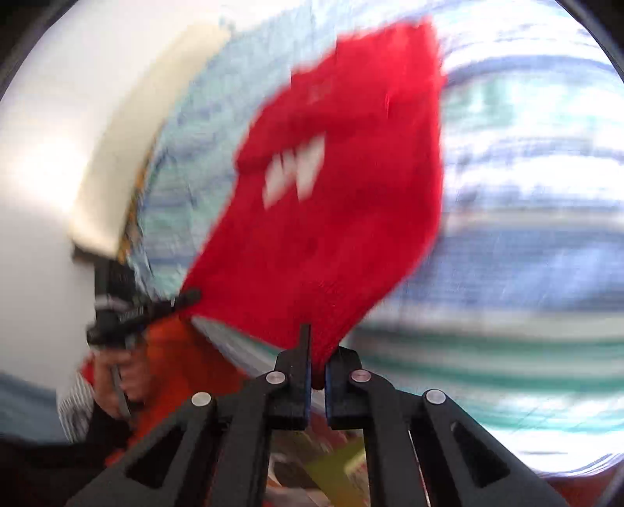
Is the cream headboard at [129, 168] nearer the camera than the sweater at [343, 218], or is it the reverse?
Between the cream headboard at [129, 168] and the sweater at [343, 218], the one that comes first in depth is the sweater.
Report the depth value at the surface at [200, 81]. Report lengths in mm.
From where the picture was taken, the surface at [200, 81] is about 869 millimetres away.
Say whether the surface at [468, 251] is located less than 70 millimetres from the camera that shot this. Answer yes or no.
No.
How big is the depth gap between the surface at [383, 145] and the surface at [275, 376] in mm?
From the viewpoint, the surface at [383, 145] is farther than the surface at [275, 376] by approximately 115 millimetres.
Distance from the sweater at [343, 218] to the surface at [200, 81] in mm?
Taking depth into account, the surface at [200, 81] and the sweater at [343, 218] are 1303 millimetres apart.
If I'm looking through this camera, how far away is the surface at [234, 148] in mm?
The surface at [234, 148] is at a depth of 531 millimetres.
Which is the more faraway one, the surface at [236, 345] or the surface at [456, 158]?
Comparing the surface at [236, 345] with the surface at [456, 158], the object at greater depth is the surface at [236, 345].
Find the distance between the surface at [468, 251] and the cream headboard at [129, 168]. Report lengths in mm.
Measured in 3D, the distance from the surface at [468, 251] to the cream headboard at [129, 168] is 1244 millimetres.
